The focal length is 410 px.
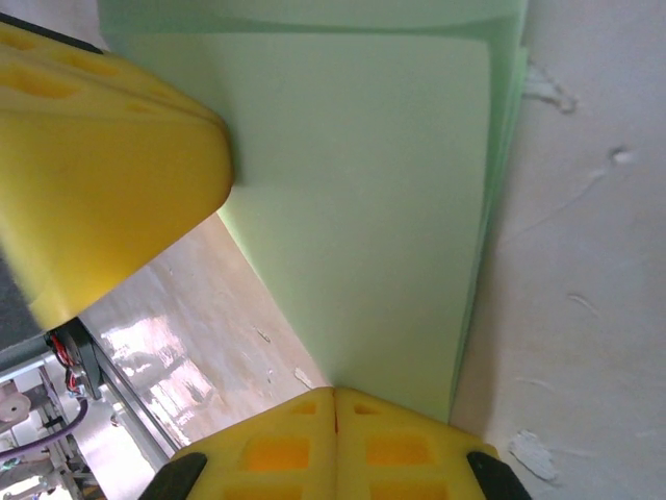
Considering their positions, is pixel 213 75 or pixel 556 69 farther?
pixel 213 75

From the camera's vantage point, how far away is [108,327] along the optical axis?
24.4 cm

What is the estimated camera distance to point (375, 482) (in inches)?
2.26

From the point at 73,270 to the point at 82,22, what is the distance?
0.334ft

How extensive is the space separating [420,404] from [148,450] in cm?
27.4

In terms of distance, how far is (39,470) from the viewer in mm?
1108

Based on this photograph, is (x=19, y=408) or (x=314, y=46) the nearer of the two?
(x=314, y=46)

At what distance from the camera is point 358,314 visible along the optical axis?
79mm

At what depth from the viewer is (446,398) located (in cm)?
7.0

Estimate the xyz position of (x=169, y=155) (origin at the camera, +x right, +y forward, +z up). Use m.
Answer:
(-0.027, 0.066, 0.016)

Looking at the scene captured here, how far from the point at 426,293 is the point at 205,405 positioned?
130 millimetres

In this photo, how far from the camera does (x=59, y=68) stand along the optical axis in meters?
0.068

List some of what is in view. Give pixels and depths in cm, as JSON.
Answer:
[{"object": "sheet", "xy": [364, 208], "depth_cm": 6.9}]

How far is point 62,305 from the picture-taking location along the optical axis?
0.204 ft

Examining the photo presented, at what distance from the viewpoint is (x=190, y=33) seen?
0.281 feet

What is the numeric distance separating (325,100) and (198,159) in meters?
0.024

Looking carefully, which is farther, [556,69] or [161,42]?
[161,42]

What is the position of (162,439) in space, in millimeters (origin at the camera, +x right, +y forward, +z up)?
(-103, 246, -112)
